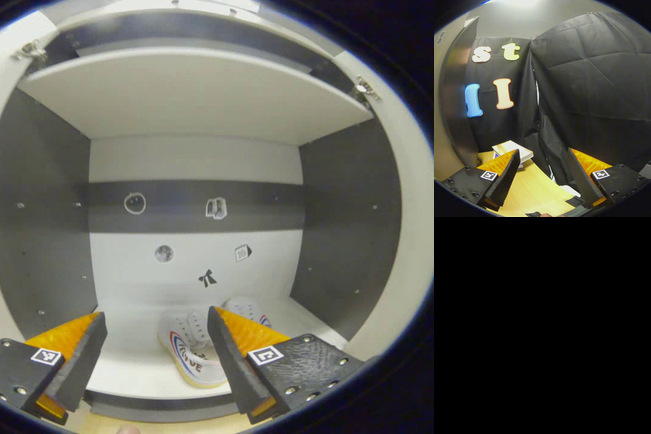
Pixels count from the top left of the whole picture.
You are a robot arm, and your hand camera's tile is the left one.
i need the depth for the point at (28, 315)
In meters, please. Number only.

0.117

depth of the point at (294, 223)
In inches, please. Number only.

18.1

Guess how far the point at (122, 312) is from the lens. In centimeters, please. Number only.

35.4

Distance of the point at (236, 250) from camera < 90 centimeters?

yes

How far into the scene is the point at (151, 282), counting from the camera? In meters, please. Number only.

0.369

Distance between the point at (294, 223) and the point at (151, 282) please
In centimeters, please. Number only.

37.2

